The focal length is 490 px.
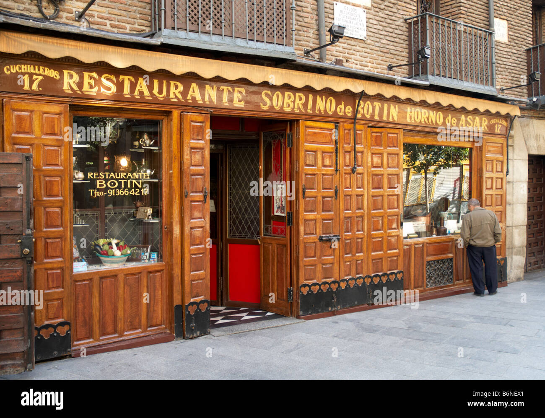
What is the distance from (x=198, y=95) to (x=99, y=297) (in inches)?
117

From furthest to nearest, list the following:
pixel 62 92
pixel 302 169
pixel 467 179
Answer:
pixel 467 179 > pixel 302 169 > pixel 62 92

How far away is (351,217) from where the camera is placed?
8430mm

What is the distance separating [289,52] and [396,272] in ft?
14.3

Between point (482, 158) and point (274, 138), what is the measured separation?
5.00 meters

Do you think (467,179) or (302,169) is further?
(467,179)

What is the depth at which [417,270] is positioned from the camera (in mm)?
9547

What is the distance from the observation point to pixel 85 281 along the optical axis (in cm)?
610

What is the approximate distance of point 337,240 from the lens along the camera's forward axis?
8.23 meters

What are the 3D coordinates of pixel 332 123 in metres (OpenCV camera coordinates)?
(0.99, -1.42, 8.17)

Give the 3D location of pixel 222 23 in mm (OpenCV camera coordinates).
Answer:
(-712, -2654, 7051)

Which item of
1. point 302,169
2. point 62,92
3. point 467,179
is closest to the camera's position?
point 62,92

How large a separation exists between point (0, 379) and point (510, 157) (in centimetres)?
1075

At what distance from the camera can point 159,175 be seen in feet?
22.1

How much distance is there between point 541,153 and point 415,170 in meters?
4.45

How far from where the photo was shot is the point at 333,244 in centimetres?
820

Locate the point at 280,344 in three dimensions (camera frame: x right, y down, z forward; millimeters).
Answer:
(103, 1811, 6562)

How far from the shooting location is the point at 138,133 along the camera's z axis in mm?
6602

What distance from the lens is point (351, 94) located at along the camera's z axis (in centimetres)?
831

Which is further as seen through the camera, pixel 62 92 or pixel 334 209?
pixel 334 209

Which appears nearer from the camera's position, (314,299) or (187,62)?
(187,62)

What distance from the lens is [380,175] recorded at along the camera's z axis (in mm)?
8797

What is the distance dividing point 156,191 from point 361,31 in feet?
16.6
